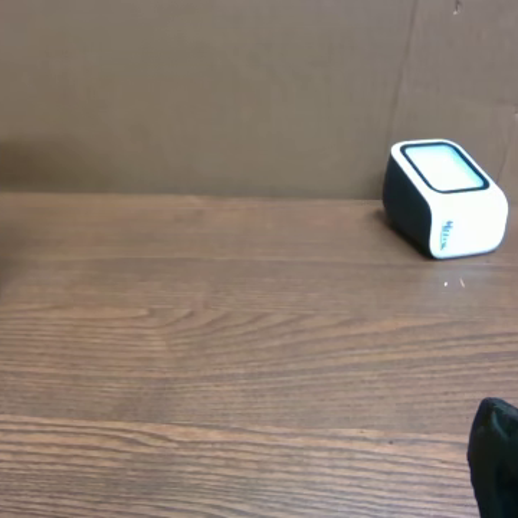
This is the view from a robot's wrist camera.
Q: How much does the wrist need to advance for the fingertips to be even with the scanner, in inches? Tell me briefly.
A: Roughly 14.4 inches.
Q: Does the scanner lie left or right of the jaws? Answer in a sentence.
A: I'm going with right.
